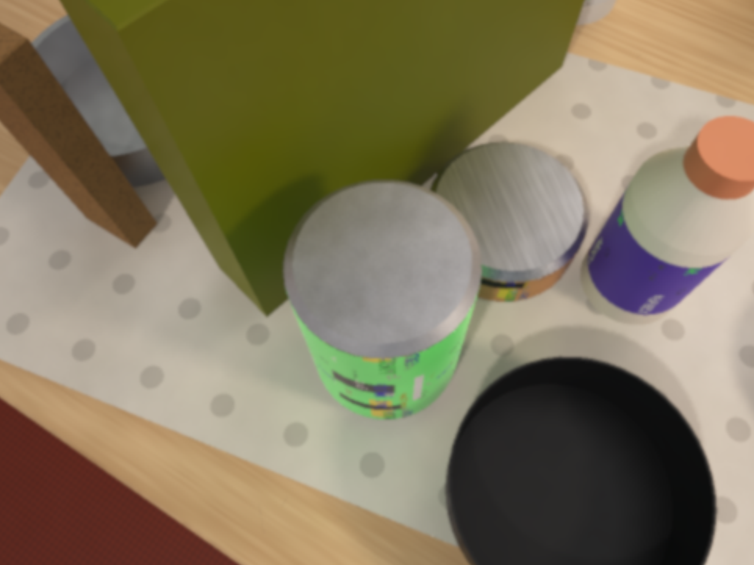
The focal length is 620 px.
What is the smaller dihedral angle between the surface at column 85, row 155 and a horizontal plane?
~90°.
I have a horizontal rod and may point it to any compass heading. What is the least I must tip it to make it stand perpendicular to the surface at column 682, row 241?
~29°.
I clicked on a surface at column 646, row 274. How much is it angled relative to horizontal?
~90°.
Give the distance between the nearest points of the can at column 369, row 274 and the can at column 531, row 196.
~15 millimeters.
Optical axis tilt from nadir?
~25°.
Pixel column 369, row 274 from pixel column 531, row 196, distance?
~136 millimeters.
